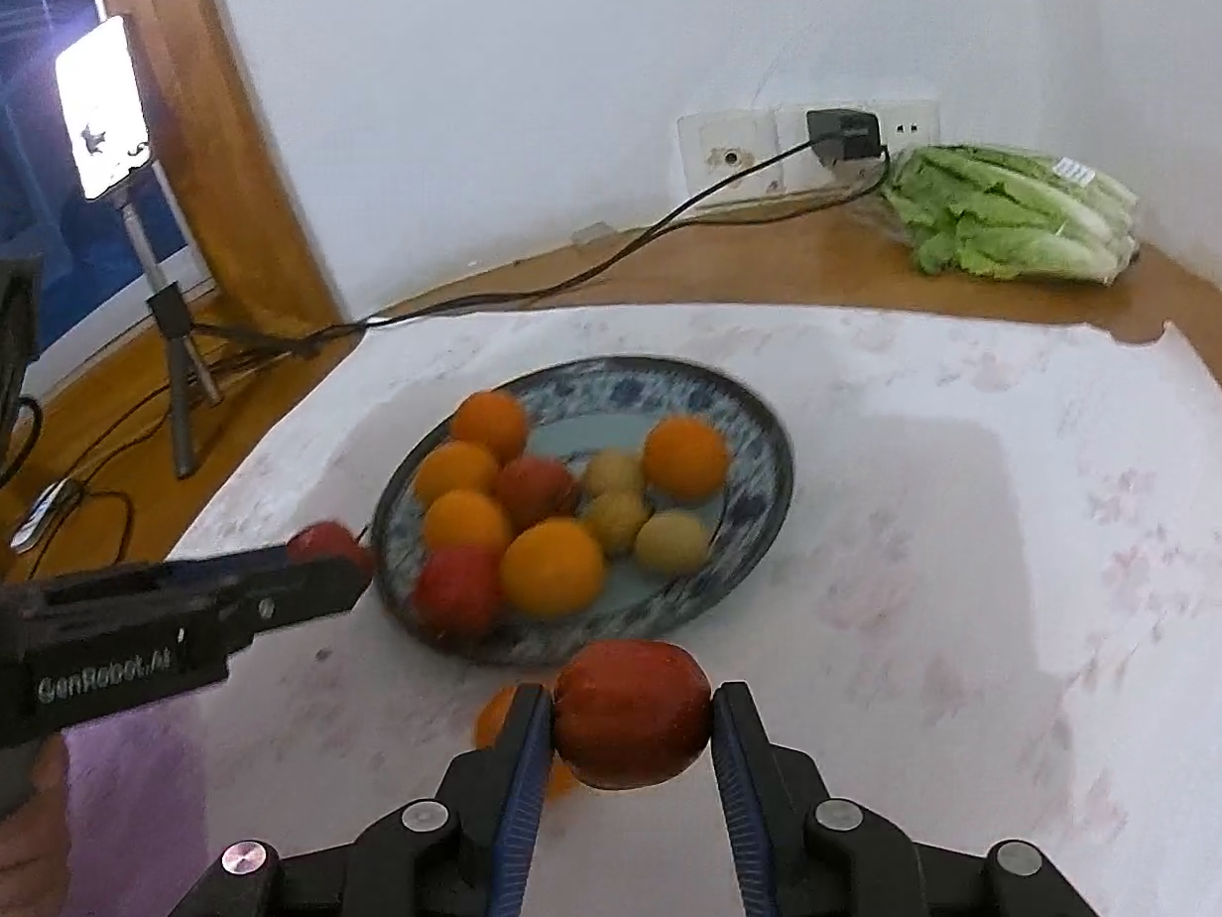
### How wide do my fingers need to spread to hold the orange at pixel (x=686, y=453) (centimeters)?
3.4 centimeters

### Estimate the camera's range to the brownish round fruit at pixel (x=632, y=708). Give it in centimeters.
11.1 centimeters

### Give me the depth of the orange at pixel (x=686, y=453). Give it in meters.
0.223 meters

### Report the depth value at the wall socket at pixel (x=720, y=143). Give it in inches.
17.6 inches

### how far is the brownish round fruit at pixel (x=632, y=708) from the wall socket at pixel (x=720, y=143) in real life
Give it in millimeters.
513 millimeters

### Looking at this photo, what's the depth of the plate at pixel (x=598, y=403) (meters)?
0.292 meters

